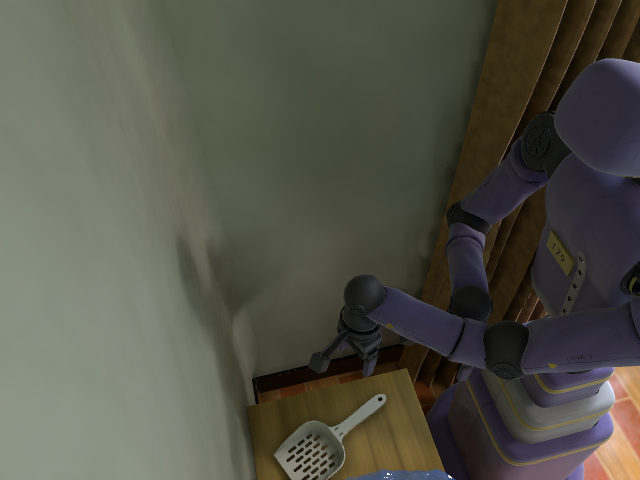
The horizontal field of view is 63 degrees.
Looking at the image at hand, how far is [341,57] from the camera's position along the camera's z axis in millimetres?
879

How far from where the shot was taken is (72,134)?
0.372 m

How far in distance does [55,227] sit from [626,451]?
1.769 meters

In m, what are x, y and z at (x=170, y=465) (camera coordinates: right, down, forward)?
(-0.130, 0.196, 0.452)

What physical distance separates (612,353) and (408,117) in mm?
560

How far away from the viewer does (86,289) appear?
1.100ft

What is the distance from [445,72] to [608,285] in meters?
0.482

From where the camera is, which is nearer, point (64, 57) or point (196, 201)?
point (64, 57)

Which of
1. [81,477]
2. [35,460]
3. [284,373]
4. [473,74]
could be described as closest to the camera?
[35,460]

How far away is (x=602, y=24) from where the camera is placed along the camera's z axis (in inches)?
30.68

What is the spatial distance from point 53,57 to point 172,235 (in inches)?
14.46

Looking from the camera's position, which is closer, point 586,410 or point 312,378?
point 586,410

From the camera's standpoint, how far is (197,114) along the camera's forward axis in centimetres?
89.8

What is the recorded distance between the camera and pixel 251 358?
155.4cm

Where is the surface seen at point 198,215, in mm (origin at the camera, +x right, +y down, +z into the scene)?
(-243, -49, 1043)

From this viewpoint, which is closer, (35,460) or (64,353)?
(35,460)

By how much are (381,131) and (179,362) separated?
62.5 cm

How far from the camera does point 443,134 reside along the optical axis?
1.064m

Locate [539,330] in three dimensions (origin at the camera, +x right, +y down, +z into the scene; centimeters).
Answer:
(29.7, 12.3, 70.6)

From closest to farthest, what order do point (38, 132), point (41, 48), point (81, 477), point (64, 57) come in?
point (81, 477)
point (38, 132)
point (41, 48)
point (64, 57)

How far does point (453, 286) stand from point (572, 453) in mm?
545

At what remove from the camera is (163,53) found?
0.801 meters

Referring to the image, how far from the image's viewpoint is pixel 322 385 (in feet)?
5.700
